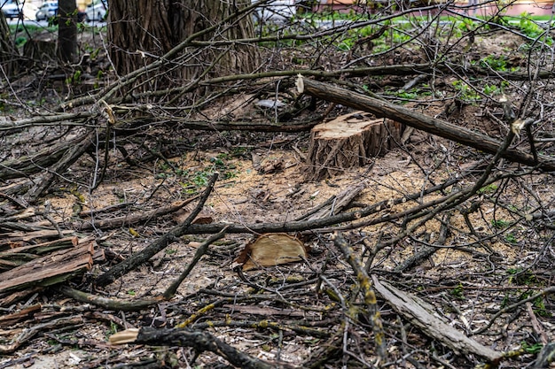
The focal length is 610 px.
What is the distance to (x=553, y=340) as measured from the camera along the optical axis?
326cm

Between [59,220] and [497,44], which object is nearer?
[59,220]

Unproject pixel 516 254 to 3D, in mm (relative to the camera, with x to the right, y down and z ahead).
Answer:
(1740, 510, 4422)

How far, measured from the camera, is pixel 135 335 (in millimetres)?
3197

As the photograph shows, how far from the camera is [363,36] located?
8.45 m

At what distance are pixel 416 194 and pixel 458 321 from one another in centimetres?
154

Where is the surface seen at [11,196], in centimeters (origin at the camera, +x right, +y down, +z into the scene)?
(-262, 11, 600)

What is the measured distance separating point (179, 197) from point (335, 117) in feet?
6.67

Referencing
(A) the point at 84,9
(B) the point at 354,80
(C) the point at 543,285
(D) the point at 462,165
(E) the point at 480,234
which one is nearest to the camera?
(C) the point at 543,285

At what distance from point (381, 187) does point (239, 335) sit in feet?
8.33

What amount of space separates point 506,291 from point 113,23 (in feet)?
19.5

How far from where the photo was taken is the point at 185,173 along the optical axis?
6641 mm

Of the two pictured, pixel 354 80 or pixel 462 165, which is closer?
pixel 462 165

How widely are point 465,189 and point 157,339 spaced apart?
7.35 feet

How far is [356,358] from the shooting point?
9.31 feet

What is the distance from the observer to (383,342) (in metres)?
2.71

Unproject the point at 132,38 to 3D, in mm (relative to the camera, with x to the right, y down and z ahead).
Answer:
(-1872, -1890, 7844)

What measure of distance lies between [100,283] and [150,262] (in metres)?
0.53

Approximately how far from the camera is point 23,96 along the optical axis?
11.5m

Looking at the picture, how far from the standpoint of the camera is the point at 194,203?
19.2ft

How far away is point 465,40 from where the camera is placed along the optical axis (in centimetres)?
780

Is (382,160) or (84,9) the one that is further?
(84,9)

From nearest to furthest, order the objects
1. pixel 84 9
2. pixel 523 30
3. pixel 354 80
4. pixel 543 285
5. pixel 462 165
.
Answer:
pixel 543 285 < pixel 462 165 < pixel 354 80 < pixel 523 30 < pixel 84 9
